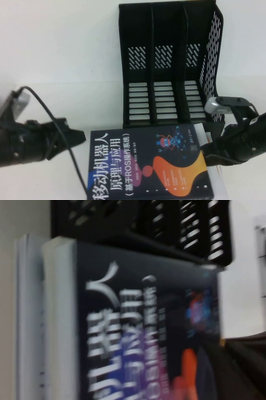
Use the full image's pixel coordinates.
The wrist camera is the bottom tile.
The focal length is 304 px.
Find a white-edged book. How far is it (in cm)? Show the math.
Position in the image: (29, 323)
Endpoints: (14, 318), (43, 319)
Size in pixels = sqrt((43 - 14)^2 + (319 - 318)^2) = 29 px
True size: about 2.1 cm
Distance = focal length * true size / size in pixels = 304 * 2.1 / 29 = 22.0 cm
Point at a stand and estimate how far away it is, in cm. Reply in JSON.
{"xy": [144, 202], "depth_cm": 45.2}
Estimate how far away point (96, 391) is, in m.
0.209
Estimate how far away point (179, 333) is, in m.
0.311
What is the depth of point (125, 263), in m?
0.251
